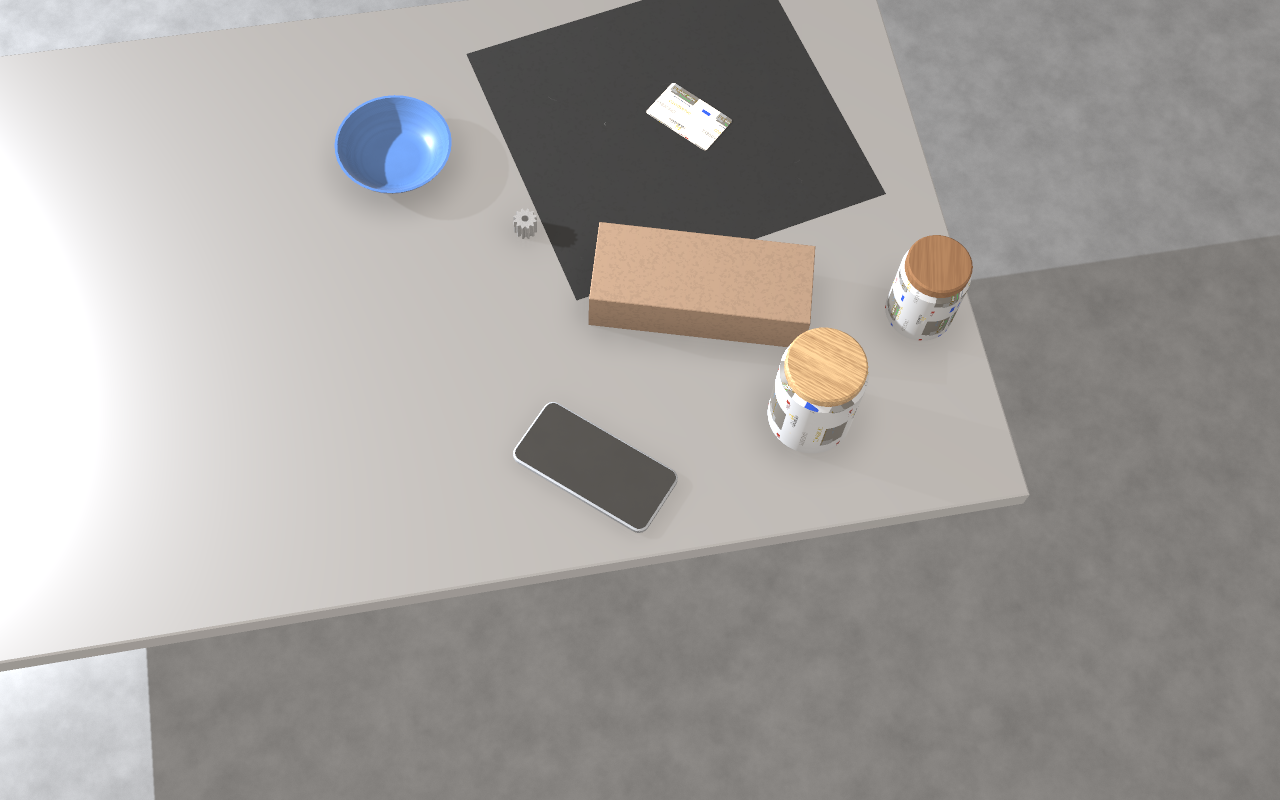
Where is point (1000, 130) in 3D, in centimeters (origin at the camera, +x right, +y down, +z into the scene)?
(59.1, -44.2, 251.0)

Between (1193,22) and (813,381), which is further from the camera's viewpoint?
(1193,22)

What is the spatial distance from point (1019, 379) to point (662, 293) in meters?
0.911

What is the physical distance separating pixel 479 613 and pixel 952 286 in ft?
2.925

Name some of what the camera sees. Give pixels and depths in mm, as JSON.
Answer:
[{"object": "gear", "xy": [525, 223], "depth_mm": 1673}, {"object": "jar", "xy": [929, 287], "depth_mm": 1560}]

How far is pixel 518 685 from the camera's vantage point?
2095 millimetres

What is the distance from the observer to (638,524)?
5.083ft

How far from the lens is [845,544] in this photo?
2.200 meters

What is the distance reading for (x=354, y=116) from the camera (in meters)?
1.715

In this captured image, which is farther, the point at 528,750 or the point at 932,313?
the point at 528,750

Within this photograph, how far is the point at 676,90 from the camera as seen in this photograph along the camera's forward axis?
1.781m

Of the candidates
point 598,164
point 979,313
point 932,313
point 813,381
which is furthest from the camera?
point 979,313

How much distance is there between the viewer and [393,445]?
1.583 meters

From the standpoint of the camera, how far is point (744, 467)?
5.213 ft

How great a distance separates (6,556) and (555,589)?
82.3 cm

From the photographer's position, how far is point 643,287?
1604 millimetres

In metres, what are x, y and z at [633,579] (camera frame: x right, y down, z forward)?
(-0.009, 0.254, 2.165)

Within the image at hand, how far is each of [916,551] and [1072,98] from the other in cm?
85.9
